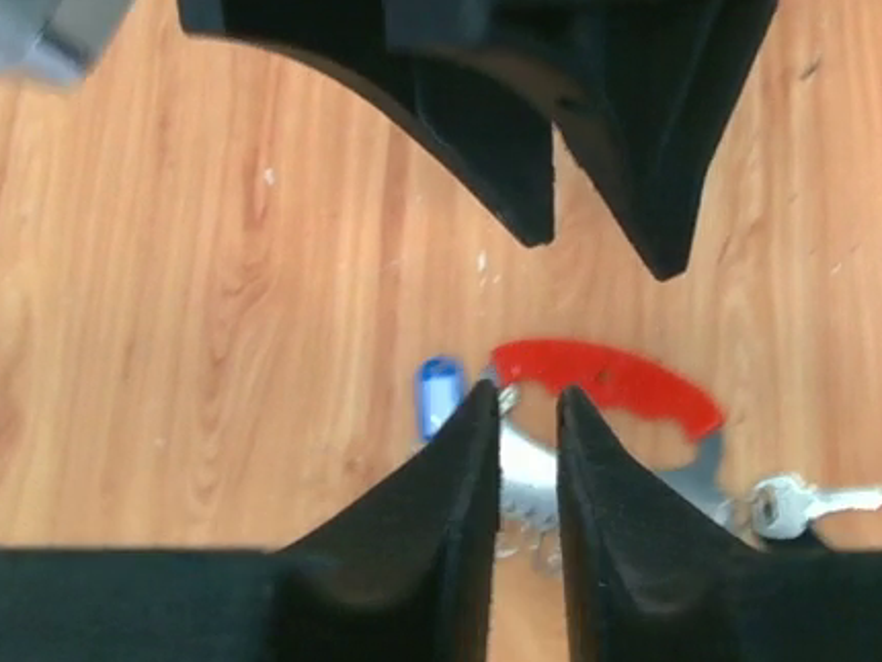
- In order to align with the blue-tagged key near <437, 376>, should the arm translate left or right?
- Going by the photo, left.
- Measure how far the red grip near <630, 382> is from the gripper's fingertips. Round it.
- Looks like 27 cm.
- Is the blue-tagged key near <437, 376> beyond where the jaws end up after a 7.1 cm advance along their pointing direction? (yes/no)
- Yes
